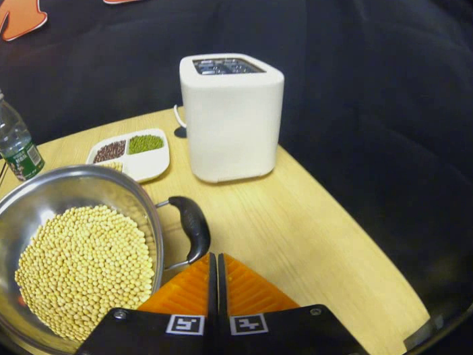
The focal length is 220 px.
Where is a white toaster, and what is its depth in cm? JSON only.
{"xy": [232, 86], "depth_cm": 20.4}
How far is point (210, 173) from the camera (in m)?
0.27
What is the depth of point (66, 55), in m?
0.39
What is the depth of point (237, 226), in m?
0.23
